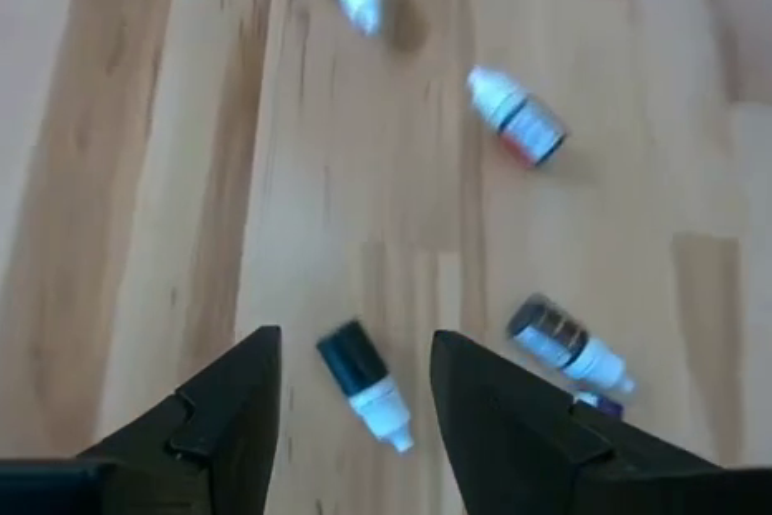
Horizontally in the camera view, the space between the dark food coloring bottle seen at (544, 330) and the white cap seen at (401, 439) lies on which side of the dark food coloring bottle seen at (544, 330), left or right? Left.
If this shot were printed on clear film and looked at from the back, would the dark food coloring bottle seen at (544, 330) appear on the right or left of the white cap seen at (401, 439)? Left.
